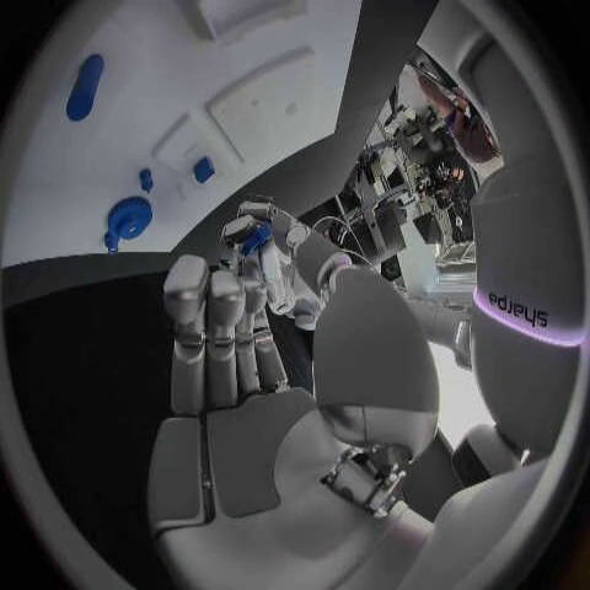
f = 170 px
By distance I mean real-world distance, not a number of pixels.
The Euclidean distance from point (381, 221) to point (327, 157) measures 110.9 centimeters.
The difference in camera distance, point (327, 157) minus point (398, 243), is -79.2 centimeters.
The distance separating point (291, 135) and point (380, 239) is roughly 120.4 centimeters.
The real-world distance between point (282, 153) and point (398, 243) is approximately 123.5 centimeters.
